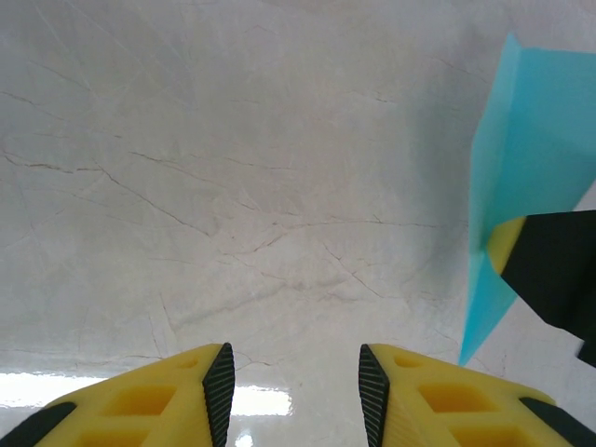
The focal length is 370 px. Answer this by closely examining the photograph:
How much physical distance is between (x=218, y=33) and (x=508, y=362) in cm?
33.9

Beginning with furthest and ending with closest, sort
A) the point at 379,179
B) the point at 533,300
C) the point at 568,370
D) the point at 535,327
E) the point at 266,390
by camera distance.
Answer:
1. the point at 568,370
2. the point at 535,327
3. the point at 379,179
4. the point at 266,390
5. the point at 533,300

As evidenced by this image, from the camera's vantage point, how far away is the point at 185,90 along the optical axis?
0.185 m

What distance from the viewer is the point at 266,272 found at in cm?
20.9

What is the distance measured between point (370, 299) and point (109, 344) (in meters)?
0.156

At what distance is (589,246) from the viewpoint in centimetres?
16.6

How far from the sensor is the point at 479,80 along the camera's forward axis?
0.928 ft

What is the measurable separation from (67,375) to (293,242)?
130 millimetres

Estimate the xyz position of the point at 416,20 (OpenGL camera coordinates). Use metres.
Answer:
(0.086, 0.142, -0.252)

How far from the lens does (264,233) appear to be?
207mm

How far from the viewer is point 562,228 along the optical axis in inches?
6.94

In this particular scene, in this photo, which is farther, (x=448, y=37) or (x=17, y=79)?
(x=448, y=37)

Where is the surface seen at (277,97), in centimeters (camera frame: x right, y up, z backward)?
(-0.9, 7.2, -20.8)

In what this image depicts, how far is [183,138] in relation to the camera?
0.186 m

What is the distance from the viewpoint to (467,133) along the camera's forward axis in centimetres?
27.9

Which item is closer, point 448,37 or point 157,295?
point 157,295

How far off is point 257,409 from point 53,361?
109mm

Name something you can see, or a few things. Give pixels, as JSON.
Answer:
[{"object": "plane", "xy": [535, 141]}]
